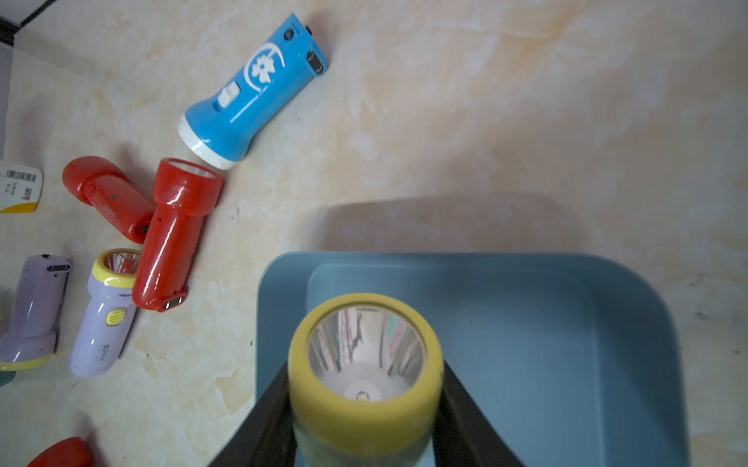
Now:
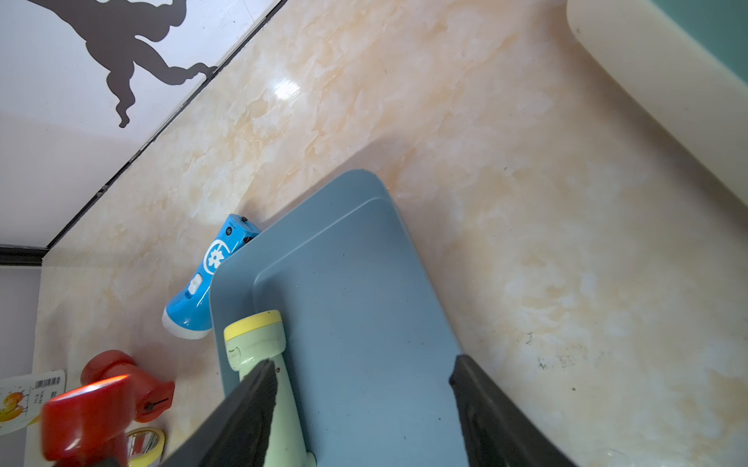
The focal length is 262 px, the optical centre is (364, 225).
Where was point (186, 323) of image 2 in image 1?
[208, 143]
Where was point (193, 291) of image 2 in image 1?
[225, 103]
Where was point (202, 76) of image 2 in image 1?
out of view
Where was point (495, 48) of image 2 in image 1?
out of view
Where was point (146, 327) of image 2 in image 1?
[146, 146]
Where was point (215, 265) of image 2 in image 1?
[261, 78]
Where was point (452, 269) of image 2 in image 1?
[612, 169]
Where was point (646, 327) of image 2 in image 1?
out of view
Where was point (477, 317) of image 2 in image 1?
[628, 237]
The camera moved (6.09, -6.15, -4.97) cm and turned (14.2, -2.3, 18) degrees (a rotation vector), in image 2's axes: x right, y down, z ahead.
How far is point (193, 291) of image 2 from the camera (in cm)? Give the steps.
Match in image 1: (225, 103)
Lens distortion: small, but non-square pixels can throw off triangulation
Depth ~ 25.9 cm
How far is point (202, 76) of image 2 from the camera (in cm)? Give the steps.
Match in image 1: out of view, so can't triangulate
Depth ~ 40.8 cm
